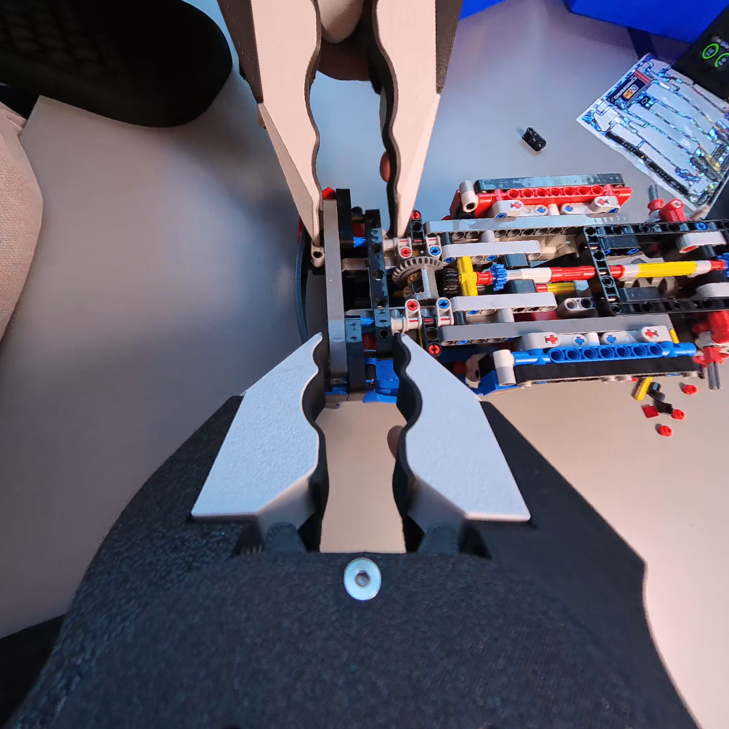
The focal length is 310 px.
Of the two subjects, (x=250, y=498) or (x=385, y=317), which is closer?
(x=250, y=498)

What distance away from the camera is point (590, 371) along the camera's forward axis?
0.476 feet

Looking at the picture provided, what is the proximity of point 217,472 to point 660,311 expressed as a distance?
0.21 m

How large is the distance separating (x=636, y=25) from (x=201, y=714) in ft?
2.27

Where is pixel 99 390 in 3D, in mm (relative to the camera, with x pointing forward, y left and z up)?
(173, 150, -15)

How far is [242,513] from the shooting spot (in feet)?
0.21

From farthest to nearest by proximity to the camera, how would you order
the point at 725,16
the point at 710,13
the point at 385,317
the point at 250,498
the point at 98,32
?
the point at 710,13 → the point at 725,16 → the point at 98,32 → the point at 385,317 → the point at 250,498

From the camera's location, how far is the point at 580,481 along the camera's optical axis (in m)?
0.20

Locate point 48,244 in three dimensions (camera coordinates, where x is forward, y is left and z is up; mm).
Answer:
(193, 200, 76)

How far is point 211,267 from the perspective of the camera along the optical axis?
0.677 ft

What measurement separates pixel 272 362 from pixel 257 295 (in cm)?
4.8

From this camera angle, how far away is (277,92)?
0.429ft

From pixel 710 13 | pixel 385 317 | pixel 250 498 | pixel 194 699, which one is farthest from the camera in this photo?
pixel 710 13

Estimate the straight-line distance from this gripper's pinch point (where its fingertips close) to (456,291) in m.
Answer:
0.06

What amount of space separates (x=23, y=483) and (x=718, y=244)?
390mm

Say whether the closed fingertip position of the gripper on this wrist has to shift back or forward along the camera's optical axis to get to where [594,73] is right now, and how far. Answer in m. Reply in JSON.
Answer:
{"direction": "forward", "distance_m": 0.196}

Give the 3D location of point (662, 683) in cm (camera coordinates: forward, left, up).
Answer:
(4.3, -4.2, -4.4)

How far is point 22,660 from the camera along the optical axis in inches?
4.89

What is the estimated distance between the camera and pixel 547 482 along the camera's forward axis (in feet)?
0.23

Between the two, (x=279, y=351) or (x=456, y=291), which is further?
(x=279, y=351)

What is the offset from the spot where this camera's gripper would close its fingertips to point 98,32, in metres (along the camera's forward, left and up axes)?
(0.071, 0.195, 0.228)

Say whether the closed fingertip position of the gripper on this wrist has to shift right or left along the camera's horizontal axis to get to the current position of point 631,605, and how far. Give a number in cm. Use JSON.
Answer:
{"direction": "right", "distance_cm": 4.4}

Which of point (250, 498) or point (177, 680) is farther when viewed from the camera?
point (250, 498)

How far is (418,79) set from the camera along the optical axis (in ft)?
0.44

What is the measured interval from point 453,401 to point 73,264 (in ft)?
0.80

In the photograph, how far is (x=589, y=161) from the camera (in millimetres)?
302

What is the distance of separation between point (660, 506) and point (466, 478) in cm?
23.3
